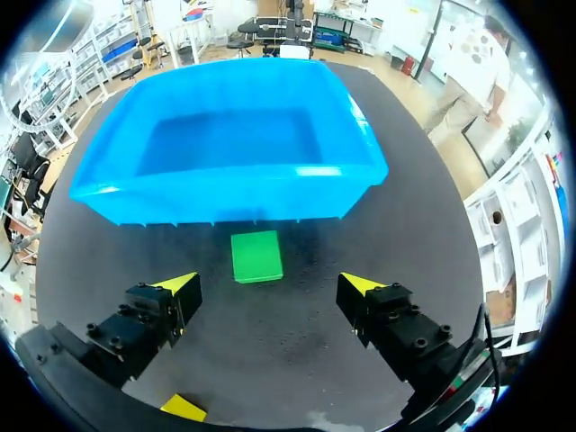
From where the picture was taken, the green cube located at column 256, row 256 is about 12 cm away.
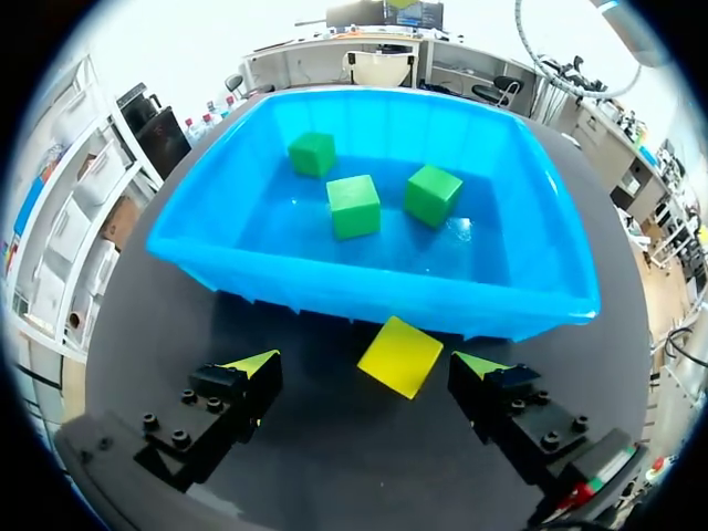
From where the picture was taken, the yellow cube located at column 401, row 354 is about 10 cm away.
